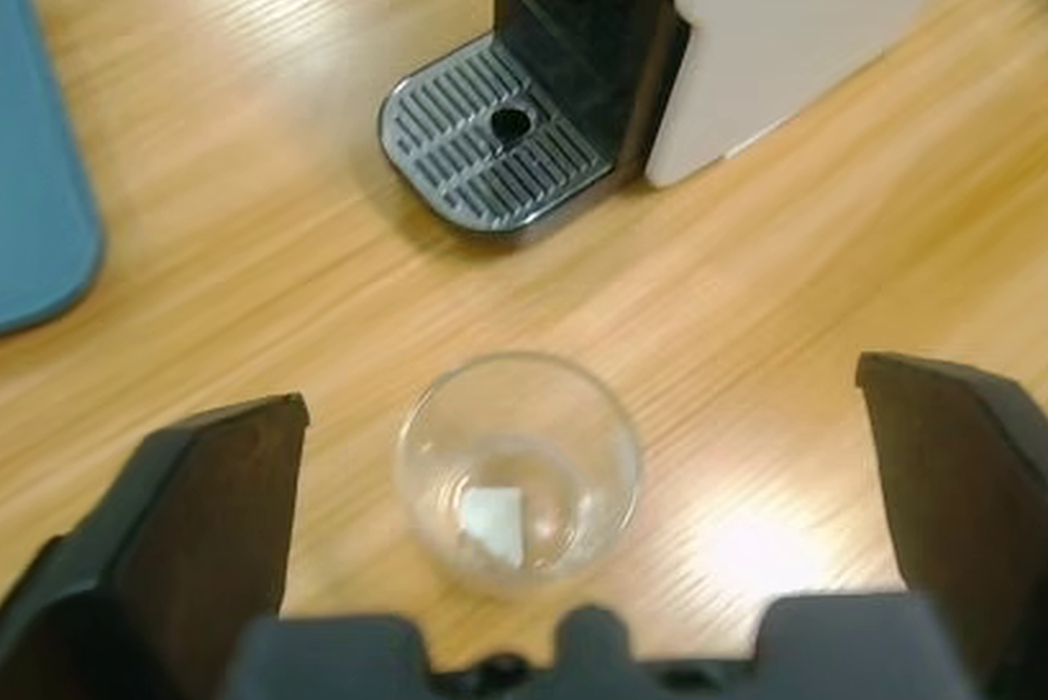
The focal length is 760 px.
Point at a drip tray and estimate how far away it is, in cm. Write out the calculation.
Position in the image: (477, 134)
Edges: (416, 71), (548, 212)
Apparent size = sqrt((548 - 416)^2 + (212 - 71)^2) = 193 px
Real size: about 8.3 cm
Distance = focal length * real size / apparent size = 760 * 8.3 / 193 = 32.7 cm
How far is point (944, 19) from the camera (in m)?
0.402
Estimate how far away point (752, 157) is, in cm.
36.1
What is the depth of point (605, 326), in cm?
32.7
